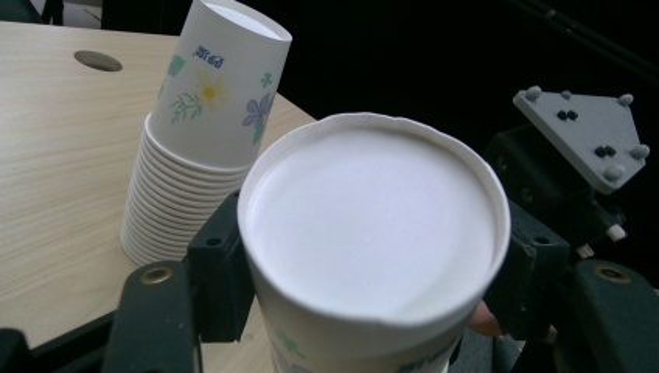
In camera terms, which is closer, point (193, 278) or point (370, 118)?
point (193, 278)

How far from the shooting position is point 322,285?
63 millimetres

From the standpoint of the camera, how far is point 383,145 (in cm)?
9.1

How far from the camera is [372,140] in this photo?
0.302 feet

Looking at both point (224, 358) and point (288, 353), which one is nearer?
point (288, 353)

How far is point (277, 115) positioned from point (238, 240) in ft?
1.601

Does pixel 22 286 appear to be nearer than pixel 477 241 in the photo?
No

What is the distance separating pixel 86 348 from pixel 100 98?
15.07 inches

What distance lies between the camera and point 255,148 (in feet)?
0.699

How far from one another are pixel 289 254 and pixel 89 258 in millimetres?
222

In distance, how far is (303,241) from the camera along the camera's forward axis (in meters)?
0.070

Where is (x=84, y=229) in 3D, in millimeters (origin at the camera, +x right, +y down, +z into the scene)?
(-175, 30, 239)

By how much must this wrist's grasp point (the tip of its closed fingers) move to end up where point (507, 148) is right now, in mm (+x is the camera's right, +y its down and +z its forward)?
(80, -27, 56)

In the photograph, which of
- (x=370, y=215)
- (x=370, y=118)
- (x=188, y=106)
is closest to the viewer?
(x=370, y=215)

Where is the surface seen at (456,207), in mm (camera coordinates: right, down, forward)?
(28, 5, 74)

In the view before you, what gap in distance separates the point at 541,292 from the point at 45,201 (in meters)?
0.303

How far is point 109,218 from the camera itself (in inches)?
10.10

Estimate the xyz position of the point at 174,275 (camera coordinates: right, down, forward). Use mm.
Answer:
(-30, 17, 65)

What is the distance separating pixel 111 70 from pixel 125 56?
0.184ft

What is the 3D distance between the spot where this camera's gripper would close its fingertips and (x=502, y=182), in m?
0.104

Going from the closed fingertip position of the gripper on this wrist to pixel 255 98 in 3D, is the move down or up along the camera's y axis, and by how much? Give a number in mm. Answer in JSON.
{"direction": "up", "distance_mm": 56}

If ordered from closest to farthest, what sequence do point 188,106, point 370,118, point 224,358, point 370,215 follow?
1. point 370,215
2. point 370,118
3. point 188,106
4. point 224,358

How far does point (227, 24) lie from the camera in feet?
0.533

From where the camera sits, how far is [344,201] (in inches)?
3.03

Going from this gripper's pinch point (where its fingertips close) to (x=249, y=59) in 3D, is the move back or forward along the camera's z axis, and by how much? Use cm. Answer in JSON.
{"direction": "forward", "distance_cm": 5.8}

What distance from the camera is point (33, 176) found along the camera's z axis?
0.252 meters

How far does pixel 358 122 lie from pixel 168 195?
0.501 ft
